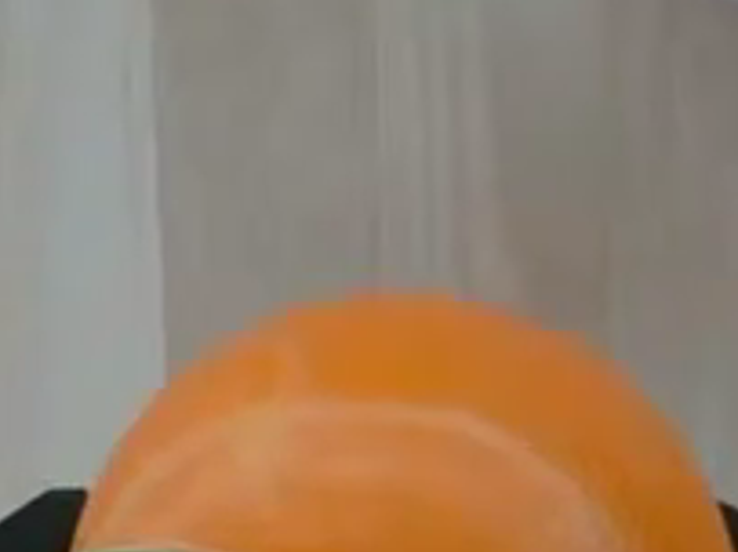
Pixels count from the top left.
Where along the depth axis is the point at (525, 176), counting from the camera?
Seen from the camera, the point at (525, 176) lies at a depth of 0.244 m.
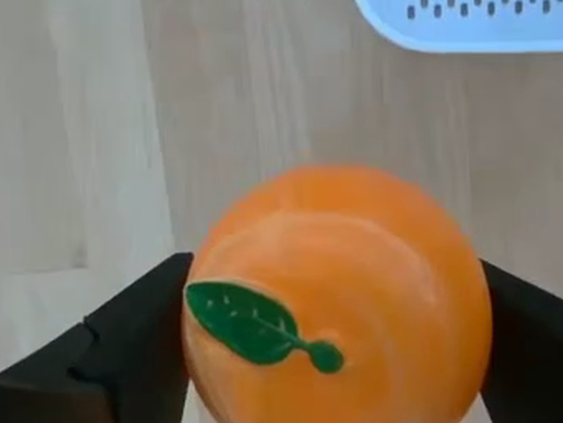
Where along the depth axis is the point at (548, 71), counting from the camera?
Seen from the camera, the point at (548, 71) lies at a depth of 0.223 m.
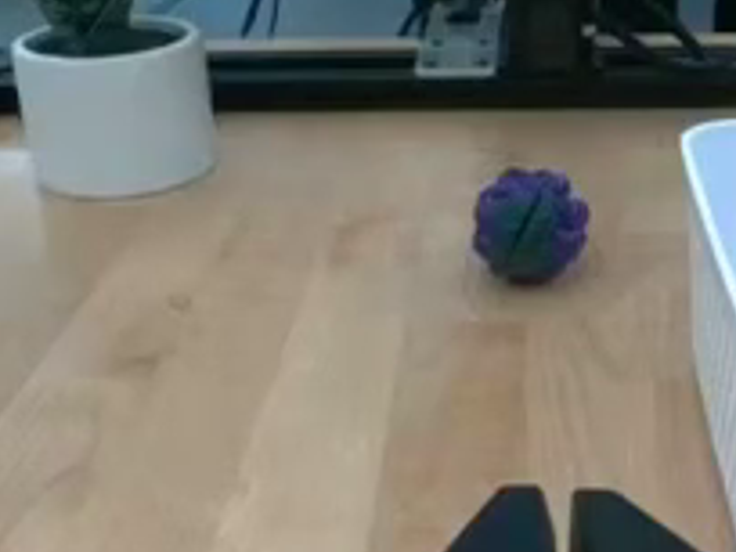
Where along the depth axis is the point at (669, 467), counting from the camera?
Seen from the camera, the point at (669, 467) lies at a depth of 0.375 m.
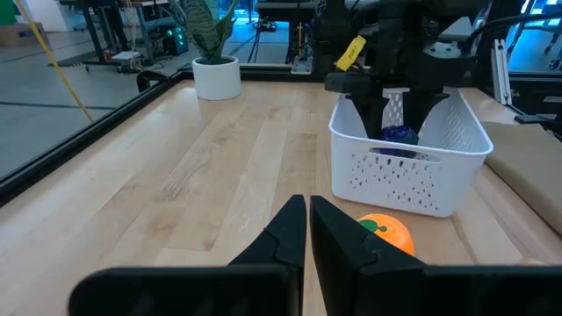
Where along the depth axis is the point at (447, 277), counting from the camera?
Seen from the camera, the point at (447, 277) lies at a depth of 0.035 m.
